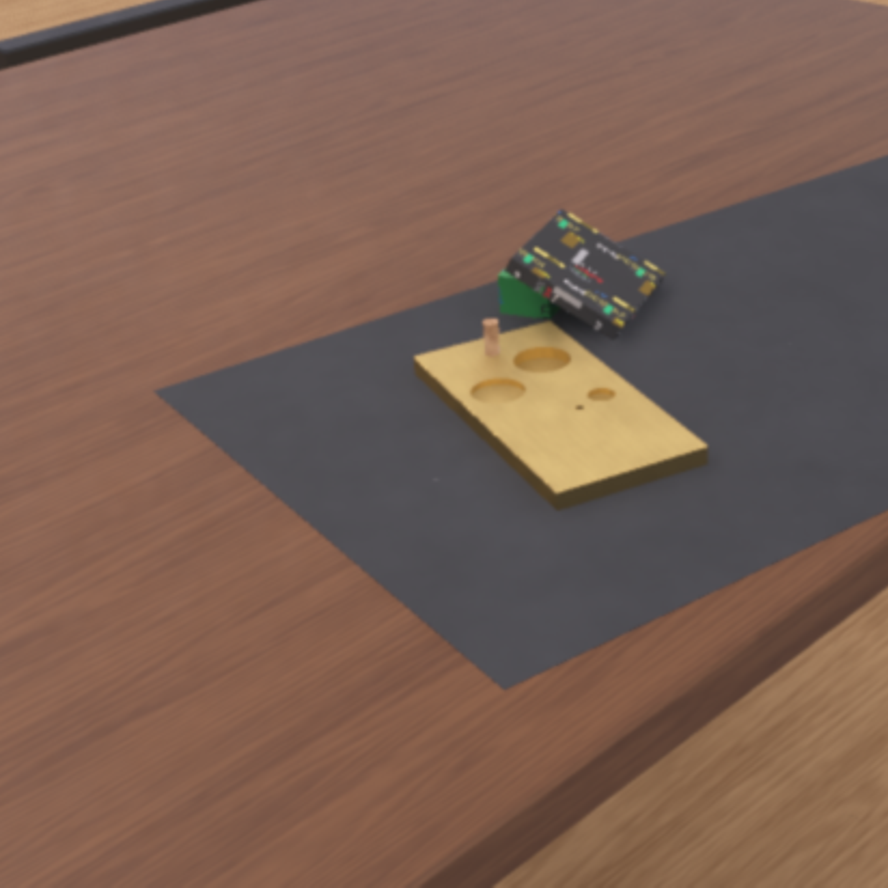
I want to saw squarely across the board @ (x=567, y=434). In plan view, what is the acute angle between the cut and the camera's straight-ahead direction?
66°
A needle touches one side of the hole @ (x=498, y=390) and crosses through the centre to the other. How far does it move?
3 cm
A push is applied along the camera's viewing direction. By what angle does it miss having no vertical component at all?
29°
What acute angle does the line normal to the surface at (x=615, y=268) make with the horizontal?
62°
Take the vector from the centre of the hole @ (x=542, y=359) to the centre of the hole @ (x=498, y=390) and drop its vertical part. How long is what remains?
4 cm
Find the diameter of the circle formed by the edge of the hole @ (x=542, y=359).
3 cm
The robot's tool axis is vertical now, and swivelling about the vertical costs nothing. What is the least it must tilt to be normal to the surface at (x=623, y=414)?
0°
